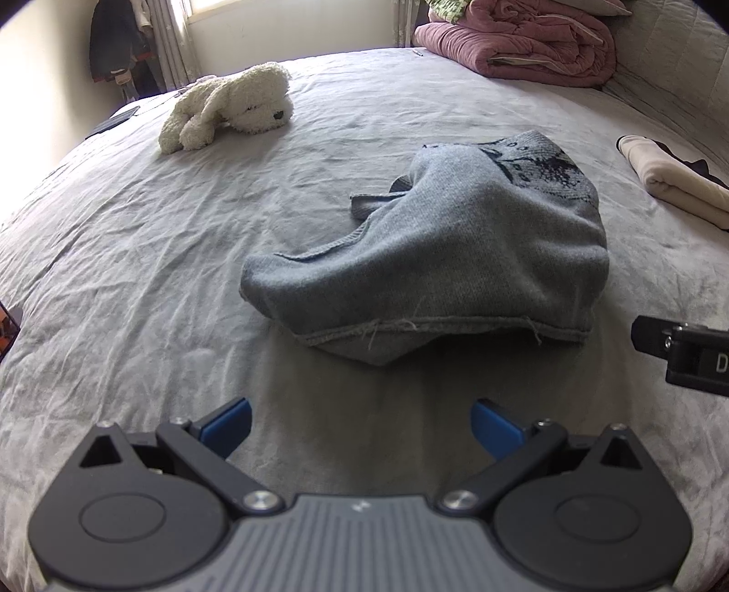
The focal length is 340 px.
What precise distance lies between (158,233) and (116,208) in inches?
6.52

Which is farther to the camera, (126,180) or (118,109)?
(118,109)

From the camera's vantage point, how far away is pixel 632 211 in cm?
28.3

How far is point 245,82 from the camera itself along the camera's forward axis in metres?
0.418

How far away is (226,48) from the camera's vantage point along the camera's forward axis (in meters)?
1.651

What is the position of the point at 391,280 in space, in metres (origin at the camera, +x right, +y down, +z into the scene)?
(0.015, -0.020, 0.165)

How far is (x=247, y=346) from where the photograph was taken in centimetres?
21.3

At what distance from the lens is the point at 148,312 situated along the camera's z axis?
0.240m

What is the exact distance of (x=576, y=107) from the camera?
517 millimetres

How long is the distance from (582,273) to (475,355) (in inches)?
3.12

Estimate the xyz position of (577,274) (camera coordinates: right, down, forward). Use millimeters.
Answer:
(114, -25, 151)

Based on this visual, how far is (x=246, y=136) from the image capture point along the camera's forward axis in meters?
0.477

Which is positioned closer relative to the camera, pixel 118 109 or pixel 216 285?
pixel 216 285

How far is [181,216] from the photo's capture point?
0.333 meters

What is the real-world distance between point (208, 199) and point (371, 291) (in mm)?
282

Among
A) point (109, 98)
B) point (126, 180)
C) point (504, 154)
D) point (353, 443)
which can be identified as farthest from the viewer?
point (109, 98)

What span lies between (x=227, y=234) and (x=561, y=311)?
0.918ft

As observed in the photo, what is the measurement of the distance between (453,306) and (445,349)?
0.171 feet

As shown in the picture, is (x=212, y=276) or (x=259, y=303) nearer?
(x=259, y=303)

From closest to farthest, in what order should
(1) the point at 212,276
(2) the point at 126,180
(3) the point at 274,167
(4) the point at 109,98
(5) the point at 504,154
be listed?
(5) the point at 504,154 < (1) the point at 212,276 < (3) the point at 274,167 < (2) the point at 126,180 < (4) the point at 109,98

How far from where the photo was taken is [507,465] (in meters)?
0.069

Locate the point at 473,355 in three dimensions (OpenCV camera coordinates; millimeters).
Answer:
(67, 20, 194)

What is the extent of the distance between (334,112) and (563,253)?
0.500 m
